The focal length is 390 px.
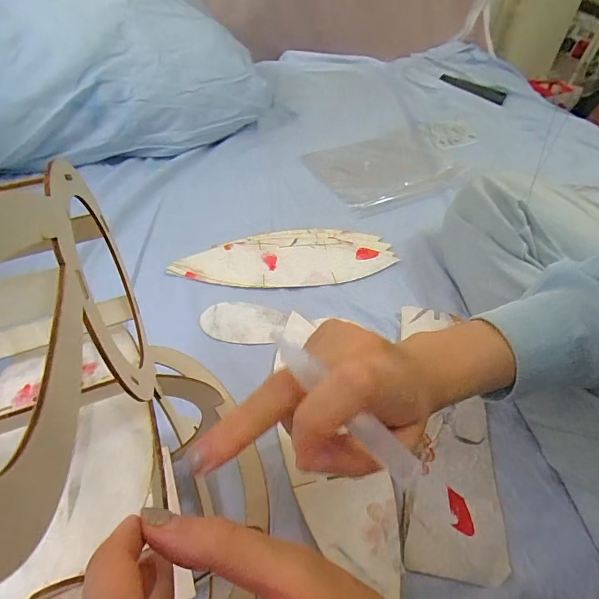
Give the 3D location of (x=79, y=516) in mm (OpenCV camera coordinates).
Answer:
(-89, 88, 157)

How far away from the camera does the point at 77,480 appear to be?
0.167 m

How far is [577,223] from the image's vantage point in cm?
38.7

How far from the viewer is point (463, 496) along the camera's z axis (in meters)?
0.319

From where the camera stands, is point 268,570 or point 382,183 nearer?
point 268,570

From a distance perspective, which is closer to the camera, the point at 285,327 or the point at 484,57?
the point at 285,327

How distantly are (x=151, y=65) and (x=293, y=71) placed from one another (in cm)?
48.0

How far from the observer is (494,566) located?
0.289 m

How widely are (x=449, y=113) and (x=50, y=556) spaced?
0.929m

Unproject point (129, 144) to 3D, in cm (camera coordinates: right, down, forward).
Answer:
(-25.6, -23.4, 58.6)

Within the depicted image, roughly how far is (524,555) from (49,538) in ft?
1.075

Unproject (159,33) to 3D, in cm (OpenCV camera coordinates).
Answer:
(-20.6, -39.1, 57.3)

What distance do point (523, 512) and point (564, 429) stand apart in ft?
0.268

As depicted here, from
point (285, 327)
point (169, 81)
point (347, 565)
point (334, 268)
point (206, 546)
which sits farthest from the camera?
point (169, 81)

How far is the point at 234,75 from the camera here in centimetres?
62.2

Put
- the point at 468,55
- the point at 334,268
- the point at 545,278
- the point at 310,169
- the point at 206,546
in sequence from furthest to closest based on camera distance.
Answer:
the point at 468,55 → the point at 310,169 → the point at 334,268 → the point at 545,278 → the point at 206,546

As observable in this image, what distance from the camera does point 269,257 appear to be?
0.487 m

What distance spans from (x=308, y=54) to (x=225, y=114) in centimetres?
48.3

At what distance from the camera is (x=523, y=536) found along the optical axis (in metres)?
0.312

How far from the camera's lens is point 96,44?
552 mm

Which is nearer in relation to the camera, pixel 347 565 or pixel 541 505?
pixel 347 565

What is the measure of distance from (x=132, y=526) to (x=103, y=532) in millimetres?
24

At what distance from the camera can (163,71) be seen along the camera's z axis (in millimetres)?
573
